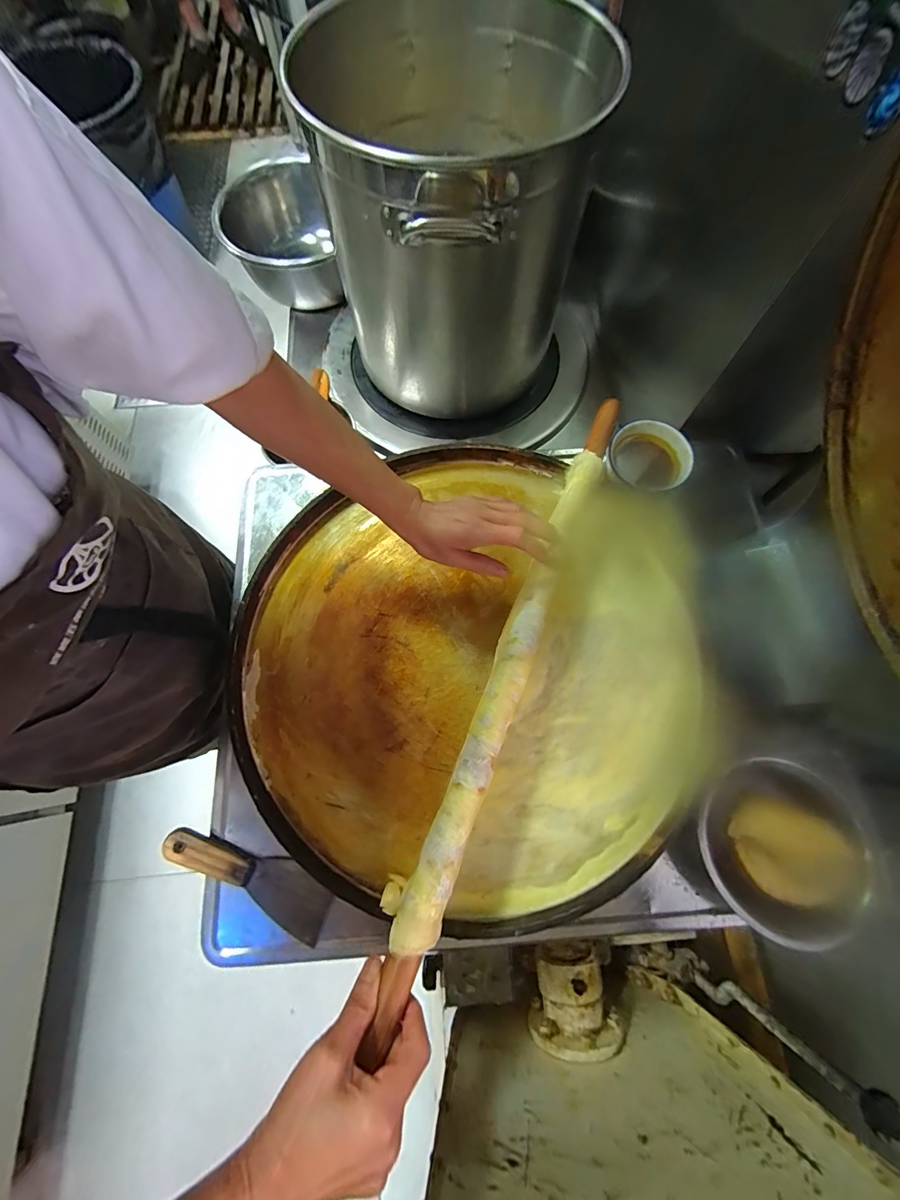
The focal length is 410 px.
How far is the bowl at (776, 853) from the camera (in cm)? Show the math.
Opposite edges: (787, 758), (787, 949)
True size ≈ 19.5 cm
Apparent size = 949 - 758 = 191 px
Depth = focal length · true size / apparent size = 410 · 19.5 / 191 = 41.9 cm
